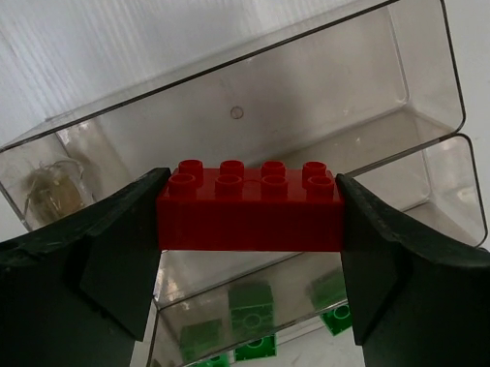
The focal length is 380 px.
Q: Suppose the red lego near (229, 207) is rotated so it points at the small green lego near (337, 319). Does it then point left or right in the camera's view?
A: Right
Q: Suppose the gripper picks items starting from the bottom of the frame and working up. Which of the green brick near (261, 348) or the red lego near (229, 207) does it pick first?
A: The green brick
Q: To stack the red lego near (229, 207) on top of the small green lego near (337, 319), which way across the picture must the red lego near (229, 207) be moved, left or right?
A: Right
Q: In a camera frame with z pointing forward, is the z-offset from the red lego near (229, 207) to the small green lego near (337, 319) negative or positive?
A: Positive
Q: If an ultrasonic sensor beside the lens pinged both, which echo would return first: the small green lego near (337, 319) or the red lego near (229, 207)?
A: The red lego
